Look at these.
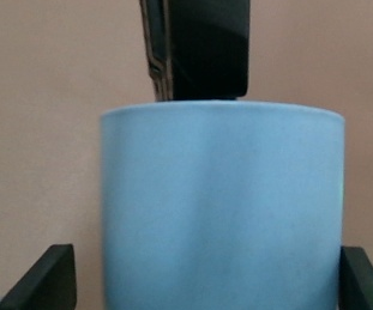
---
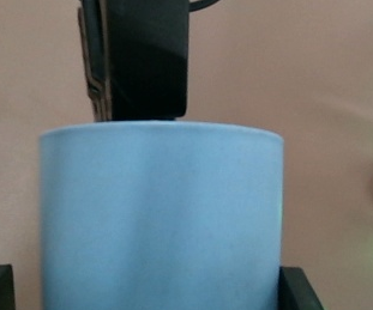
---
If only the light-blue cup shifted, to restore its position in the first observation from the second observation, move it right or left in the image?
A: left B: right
B
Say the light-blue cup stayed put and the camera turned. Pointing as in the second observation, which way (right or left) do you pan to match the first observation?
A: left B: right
A
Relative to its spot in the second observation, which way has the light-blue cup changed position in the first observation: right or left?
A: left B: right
B
